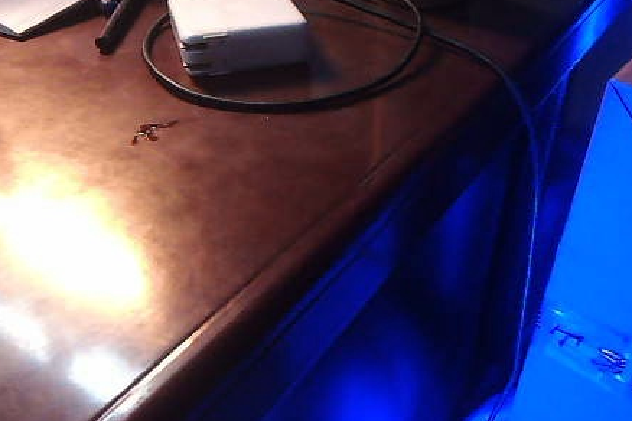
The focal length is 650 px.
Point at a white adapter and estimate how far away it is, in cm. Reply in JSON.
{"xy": [247, 26], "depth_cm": 39.9}
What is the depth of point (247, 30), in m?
0.398
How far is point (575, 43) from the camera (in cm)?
51.2
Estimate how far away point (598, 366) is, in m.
0.430
